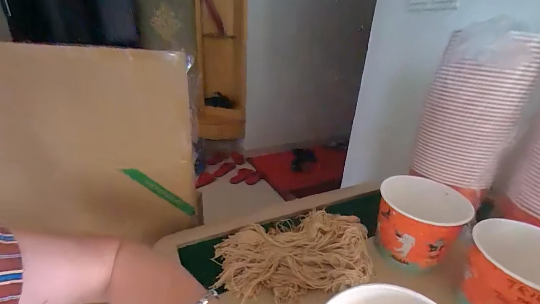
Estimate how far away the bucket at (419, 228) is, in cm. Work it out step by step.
Edge pixels: (377, 215), (475, 215)
Actual size ≈ 19.8 cm
Size in the image = 475 - 377 = 98 px
Focal length ≈ 270 px
Depth = focal length * actual size / size in the image = 270 * 19.8 / 98 = 54.6 cm
